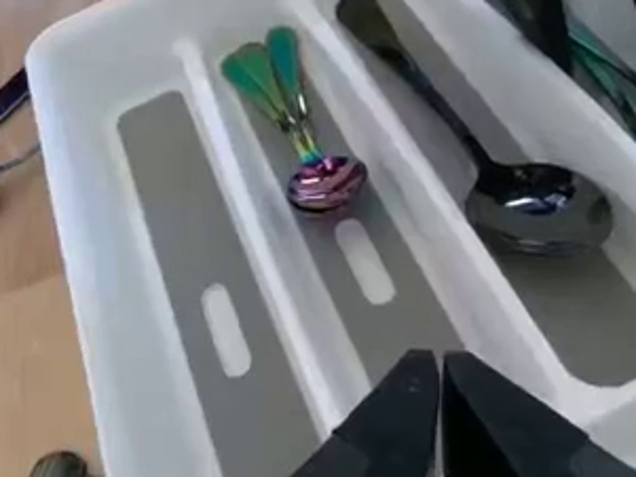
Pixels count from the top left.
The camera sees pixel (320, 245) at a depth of 27.4 centimeters.
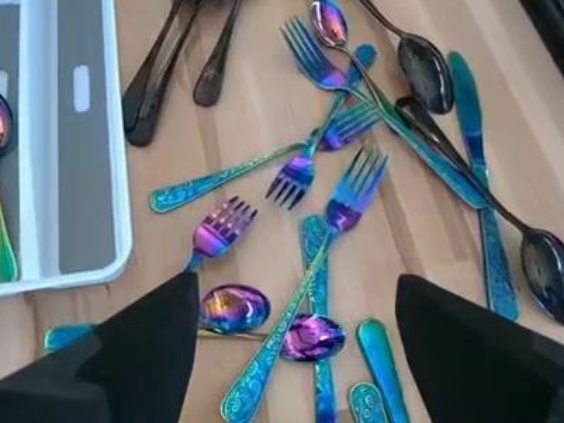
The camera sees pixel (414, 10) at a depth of 41.0 centimeters.
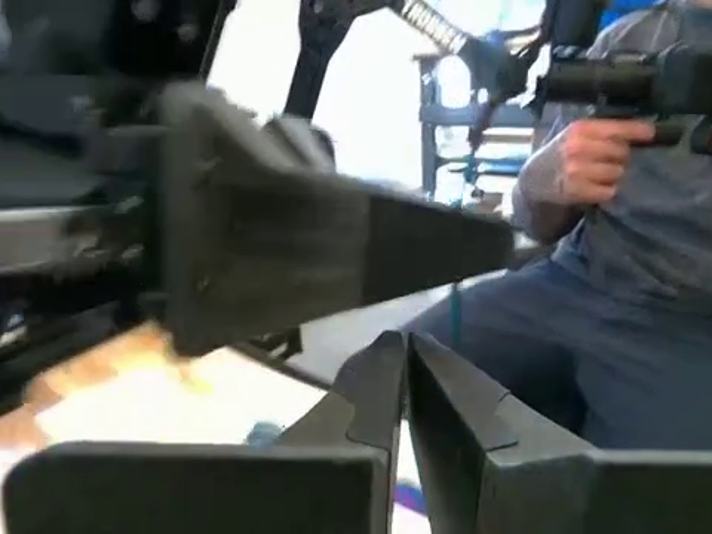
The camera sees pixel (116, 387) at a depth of 50.5 centimeters.
